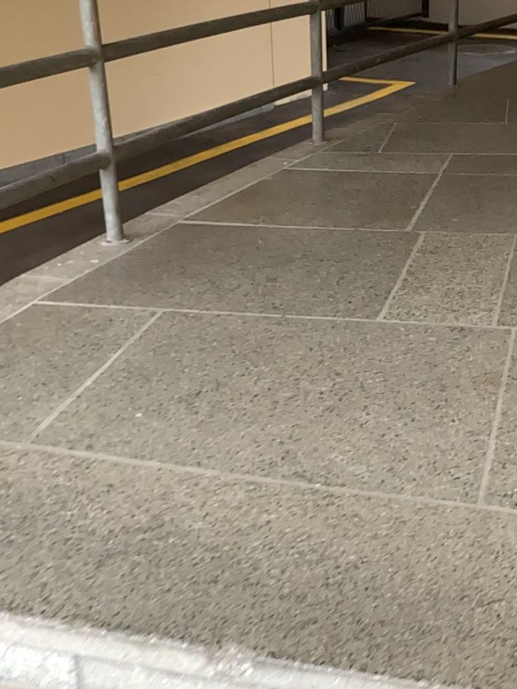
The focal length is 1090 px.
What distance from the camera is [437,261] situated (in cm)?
263

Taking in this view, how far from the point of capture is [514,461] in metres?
1.68

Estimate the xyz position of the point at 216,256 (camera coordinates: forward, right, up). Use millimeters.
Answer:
(2746, -103, 221)

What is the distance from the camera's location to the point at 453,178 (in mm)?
3363

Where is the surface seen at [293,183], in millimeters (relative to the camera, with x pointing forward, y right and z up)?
(3347, 109, 489)

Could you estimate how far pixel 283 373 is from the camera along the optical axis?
2045 mm

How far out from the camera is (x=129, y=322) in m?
2.33

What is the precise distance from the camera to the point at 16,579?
4.82ft

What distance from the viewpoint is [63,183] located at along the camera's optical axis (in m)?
2.66

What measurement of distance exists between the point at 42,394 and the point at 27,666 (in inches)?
25.9

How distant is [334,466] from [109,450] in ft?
1.23

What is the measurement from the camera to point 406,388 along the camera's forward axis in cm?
195

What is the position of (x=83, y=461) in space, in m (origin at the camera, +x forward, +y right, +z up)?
(1.77, -0.28, -0.19)

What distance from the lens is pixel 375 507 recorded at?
158 cm
